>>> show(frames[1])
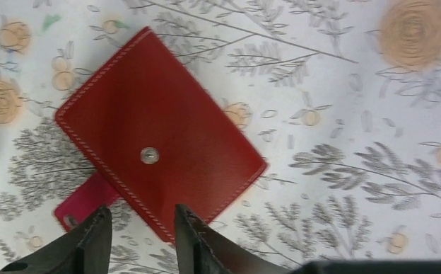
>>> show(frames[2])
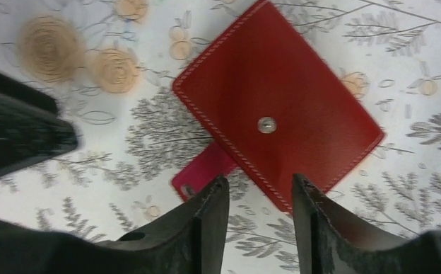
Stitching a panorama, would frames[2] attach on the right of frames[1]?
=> no
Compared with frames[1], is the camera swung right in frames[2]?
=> no
